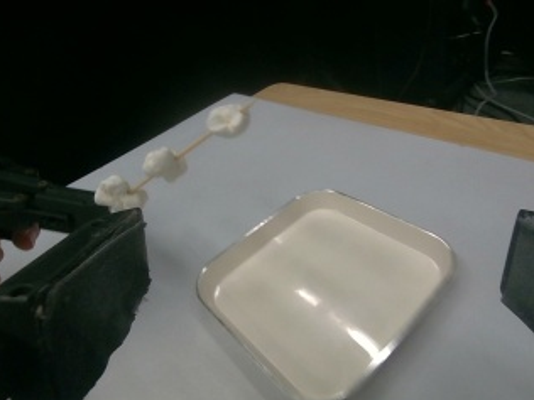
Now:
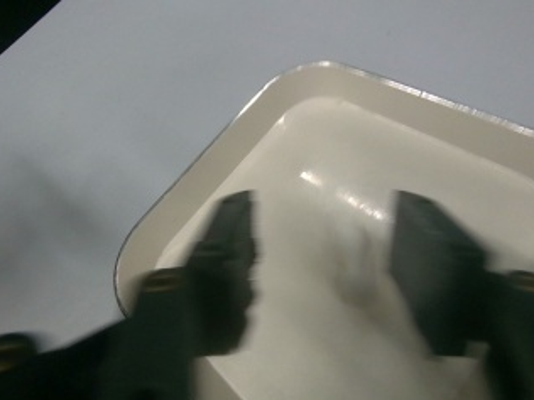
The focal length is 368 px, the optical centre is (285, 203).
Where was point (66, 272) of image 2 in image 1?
[158, 290]
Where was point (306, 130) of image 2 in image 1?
[316, 225]
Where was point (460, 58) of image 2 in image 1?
[403, 197]
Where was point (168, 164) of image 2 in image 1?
[230, 236]
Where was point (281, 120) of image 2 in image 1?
[302, 218]
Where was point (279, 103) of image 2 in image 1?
[302, 209]
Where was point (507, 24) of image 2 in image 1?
[429, 184]
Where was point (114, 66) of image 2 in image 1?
[197, 178]
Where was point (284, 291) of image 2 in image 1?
[295, 303]
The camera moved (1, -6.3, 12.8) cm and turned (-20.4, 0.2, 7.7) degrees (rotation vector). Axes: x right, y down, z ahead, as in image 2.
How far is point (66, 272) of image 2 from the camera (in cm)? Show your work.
In image 1: (158, 290)
Lens distortion: small
With the camera's turn undone = (158, 290) rotated by (20.4, -0.2, -7.7) degrees = (164, 173)
Parallax in y = 173 - 272 = -99 px
Pixels from centre = 173 - 203 = -30 px
Depth = (focal length * move down - pixels from centre * move ahead) / parallax = (368 * (-6.3) - (-30) * 12.8) / (-99) = (-2318.4 - (-384)) / (-99) = -1934.4 / (-99) = 19.5 cm
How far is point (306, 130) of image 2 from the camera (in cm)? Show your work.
In image 1: (316, 225)
Lens distortion: small
With the camera's turn undone = (316, 225) rotated by (20.4, -0.2, -7.7) degrees = (310, 86)
Parallax in y = 86 - 130 = -44 px
Pixels from centre = 86 - 203 = -117 px
Depth = (focal length * move down - pixels from centre * move ahead) / parallax = (368 * (-6.3) - (-117) * 12.8) / (-44) = (-2318.4 - (-1497.6)) / (-44) = -820.8 / (-44) = 18.7 cm
